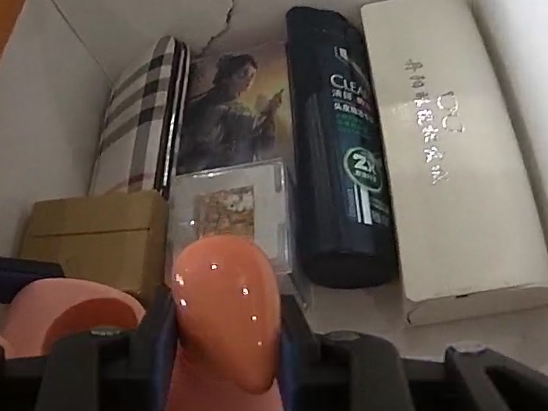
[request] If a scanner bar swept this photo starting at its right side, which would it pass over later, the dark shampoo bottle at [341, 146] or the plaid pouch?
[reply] the plaid pouch
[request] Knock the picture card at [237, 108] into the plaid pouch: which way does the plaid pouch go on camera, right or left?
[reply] left
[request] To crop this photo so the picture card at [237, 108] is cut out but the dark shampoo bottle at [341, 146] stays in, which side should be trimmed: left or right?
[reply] left
